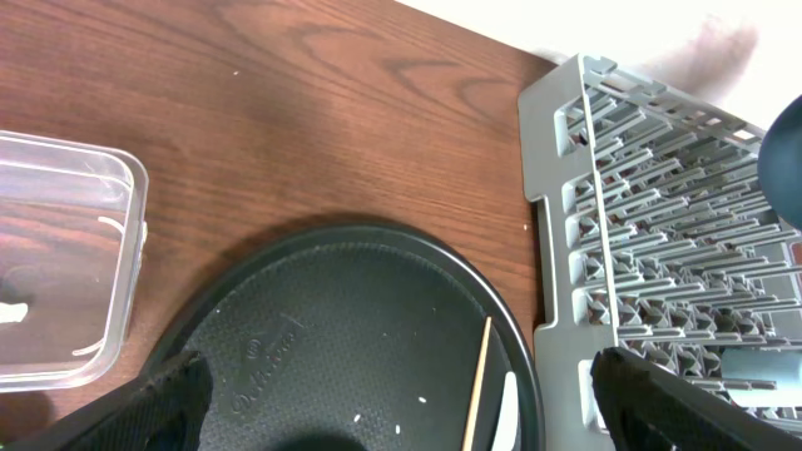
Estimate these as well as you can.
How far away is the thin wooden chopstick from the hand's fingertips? 34.9 centimeters
